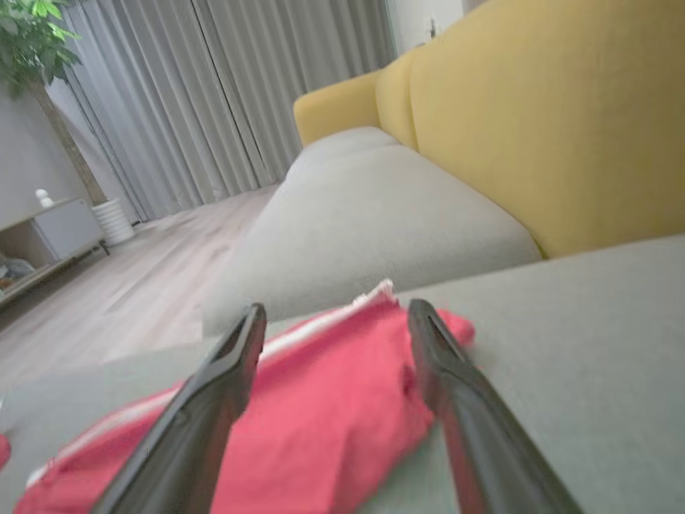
I'm trying to figure out if the point at (156, 66) or the shorts at (332, 429) is closer to the camera. Which? The shorts at (332, 429).
I'm trying to figure out if the point at (528, 345) or the point at (261, 72) is closer to the camera. Which? The point at (528, 345).
I'm trying to figure out if the point at (212, 165) or the point at (231, 239) is closer to the camera. Which? The point at (231, 239).
I'm trying to figure out if the point at (36, 268) or the point at (270, 157) is closer to the camera. Which? The point at (36, 268).
dist the shorts at (332, 429) to the point at (261, 72)? Answer in feet. 11.8 feet.
Between the point at (270, 157) and the point at (36, 268), what's the distance? Answer in feet. 7.0 feet.
